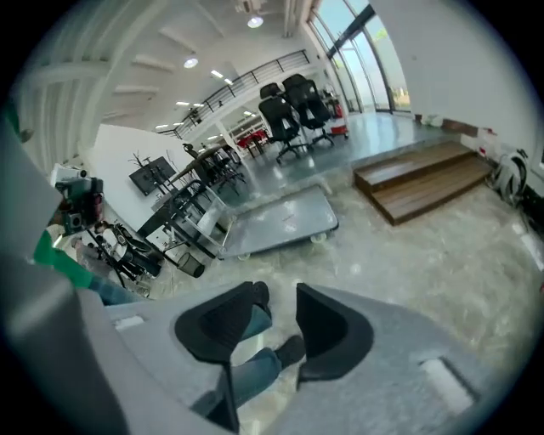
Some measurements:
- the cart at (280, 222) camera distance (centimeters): 111
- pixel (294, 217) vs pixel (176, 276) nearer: pixel (294, 217)
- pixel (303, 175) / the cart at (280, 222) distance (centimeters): 62
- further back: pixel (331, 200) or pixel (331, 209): pixel (331, 200)
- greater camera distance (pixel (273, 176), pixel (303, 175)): pixel (273, 176)
